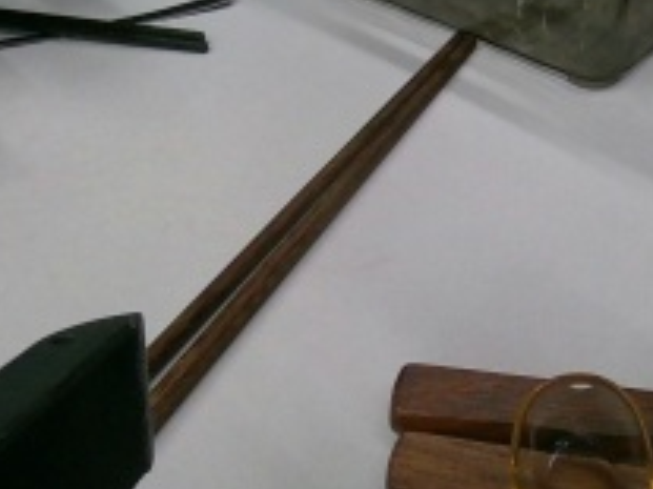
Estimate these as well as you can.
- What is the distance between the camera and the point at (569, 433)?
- ~13.7cm
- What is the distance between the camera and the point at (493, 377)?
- ~15.1cm
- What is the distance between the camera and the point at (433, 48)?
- ~26.7cm
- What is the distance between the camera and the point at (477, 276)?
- ~18.5cm
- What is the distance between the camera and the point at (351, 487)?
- ~15.0cm
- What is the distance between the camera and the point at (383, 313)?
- ~18.3cm
